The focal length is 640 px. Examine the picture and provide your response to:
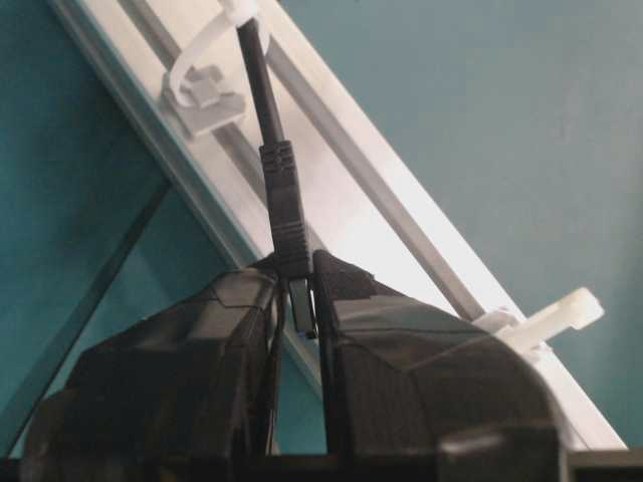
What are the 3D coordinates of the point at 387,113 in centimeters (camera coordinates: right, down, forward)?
(2.9, -4.7, 24.3)

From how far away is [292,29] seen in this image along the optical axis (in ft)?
0.697

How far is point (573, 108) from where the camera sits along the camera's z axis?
0.871ft

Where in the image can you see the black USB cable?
(268, 109)

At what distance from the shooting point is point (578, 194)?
248mm

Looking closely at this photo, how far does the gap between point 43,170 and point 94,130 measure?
2.2 centimetres

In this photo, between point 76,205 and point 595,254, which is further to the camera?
point 595,254

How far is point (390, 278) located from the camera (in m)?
0.186

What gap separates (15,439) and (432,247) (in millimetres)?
130

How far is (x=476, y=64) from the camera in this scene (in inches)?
10.37

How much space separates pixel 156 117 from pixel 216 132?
19mm

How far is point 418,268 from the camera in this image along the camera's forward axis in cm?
18.9

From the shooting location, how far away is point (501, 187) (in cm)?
24.1

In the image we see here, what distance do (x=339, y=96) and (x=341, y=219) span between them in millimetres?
44

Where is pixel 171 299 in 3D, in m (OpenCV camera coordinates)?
(-0.043, 0.019, 0.197)

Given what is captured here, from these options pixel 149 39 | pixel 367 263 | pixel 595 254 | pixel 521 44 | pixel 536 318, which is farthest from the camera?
pixel 521 44

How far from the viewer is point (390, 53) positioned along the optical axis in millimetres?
255

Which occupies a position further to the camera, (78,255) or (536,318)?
(78,255)
